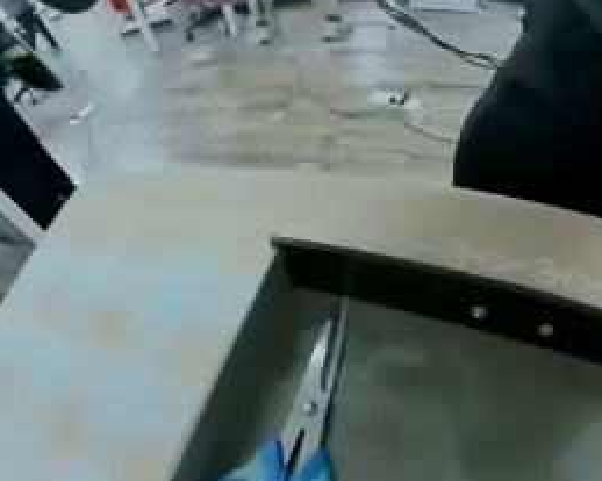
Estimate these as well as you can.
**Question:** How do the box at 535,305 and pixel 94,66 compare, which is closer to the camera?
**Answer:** the box at 535,305

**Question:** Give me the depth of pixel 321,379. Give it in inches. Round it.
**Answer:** 6 in

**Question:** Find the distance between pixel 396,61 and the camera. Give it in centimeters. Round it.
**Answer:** 209 cm

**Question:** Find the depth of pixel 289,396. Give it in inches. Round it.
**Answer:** 6 in

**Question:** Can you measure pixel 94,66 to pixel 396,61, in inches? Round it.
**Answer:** 119 in

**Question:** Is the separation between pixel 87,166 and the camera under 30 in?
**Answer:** no

